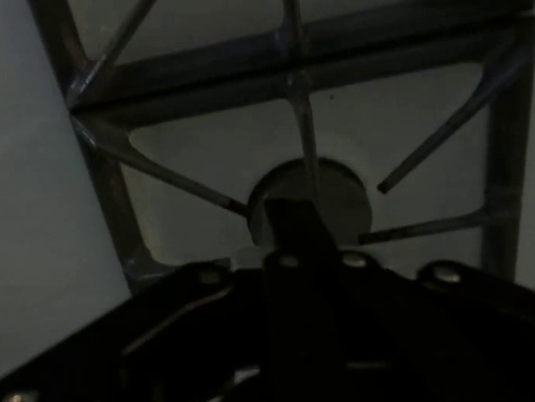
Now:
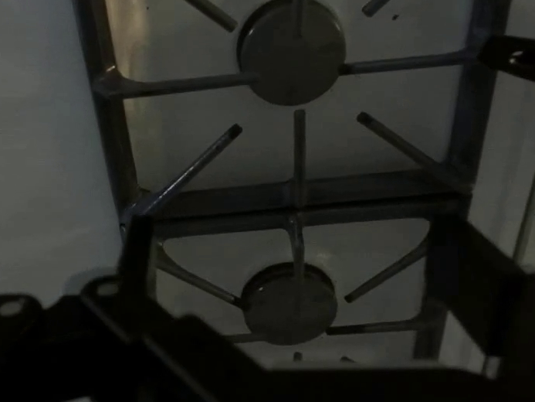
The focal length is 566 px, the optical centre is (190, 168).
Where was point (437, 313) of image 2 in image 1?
[508, 202]
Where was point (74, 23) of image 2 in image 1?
out of view
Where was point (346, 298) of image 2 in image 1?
[380, 189]
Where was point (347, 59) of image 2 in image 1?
out of view
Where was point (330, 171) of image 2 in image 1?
[337, 5]
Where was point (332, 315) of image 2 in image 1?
[369, 220]
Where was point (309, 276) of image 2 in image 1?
[329, 166]
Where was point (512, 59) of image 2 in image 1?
out of view
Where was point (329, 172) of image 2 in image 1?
[335, 6]
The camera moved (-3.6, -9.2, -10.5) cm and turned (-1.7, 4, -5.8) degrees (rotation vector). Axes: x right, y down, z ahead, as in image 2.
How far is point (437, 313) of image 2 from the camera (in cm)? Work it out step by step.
Match in image 1: (508, 202)
Lens distortion: small
With the camera's turn undone = (508, 202) rotated by (1.7, -4, 5.8) degrees = (453, 213)
Parallax in y = 213 - 313 = -100 px
Pixels from centre = 213 - 168 = 45 px
Depth = (focal length * move down - pixels from centre * move ahead) / parallax = (566 * (-9.2) - 45 * (-10.5)) / (-100) = (-5207.2 - (-472.5)) / (-100) = -4734.7 / (-100) = 47.3 cm
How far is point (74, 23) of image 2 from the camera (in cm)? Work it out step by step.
Match in image 1: out of view, so can't triangulate
Estimated depth: about 35.1 cm
